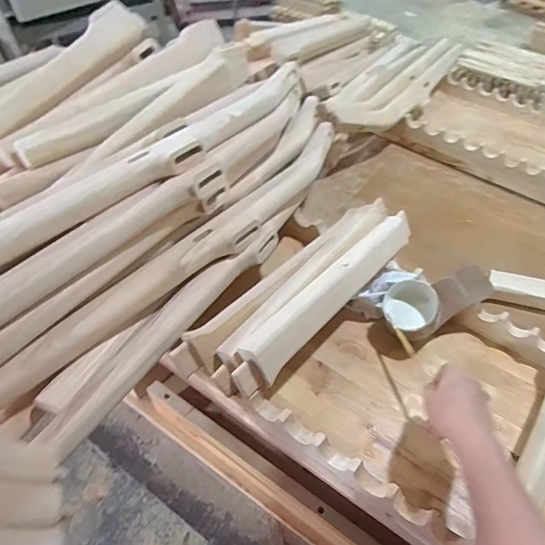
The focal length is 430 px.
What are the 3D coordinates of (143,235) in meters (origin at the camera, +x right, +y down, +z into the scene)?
(-0.154, -0.039, 0.583)

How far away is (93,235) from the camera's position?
20.88 inches

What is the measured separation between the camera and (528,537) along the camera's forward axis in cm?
27.9

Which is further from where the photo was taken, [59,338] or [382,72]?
[382,72]

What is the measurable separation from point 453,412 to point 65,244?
447 millimetres

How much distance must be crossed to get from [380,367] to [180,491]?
370 mm

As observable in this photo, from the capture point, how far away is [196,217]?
658 millimetres

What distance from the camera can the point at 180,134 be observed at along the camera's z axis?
66.2 cm

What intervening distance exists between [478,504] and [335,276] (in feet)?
1.129

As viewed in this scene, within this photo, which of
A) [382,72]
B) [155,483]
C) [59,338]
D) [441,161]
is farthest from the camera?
[382,72]

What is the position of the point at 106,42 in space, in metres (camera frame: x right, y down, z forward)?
(-0.270, -0.381, 0.866)

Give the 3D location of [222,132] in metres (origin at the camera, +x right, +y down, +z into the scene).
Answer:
(-0.064, -0.196, 0.684)

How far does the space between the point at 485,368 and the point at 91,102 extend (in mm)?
725

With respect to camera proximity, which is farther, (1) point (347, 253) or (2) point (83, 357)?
(1) point (347, 253)

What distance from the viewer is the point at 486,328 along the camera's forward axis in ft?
2.001

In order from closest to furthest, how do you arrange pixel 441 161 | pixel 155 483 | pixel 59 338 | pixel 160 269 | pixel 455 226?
pixel 59 338 → pixel 160 269 → pixel 155 483 → pixel 455 226 → pixel 441 161

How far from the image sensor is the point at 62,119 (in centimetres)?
73.3

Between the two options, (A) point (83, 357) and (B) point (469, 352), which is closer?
(A) point (83, 357)

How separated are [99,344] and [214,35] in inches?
23.83

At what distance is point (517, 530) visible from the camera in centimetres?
28.7

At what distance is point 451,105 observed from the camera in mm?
1221

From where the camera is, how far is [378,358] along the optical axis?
602 millimetres

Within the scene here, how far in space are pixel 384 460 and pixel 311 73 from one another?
3.634 ft
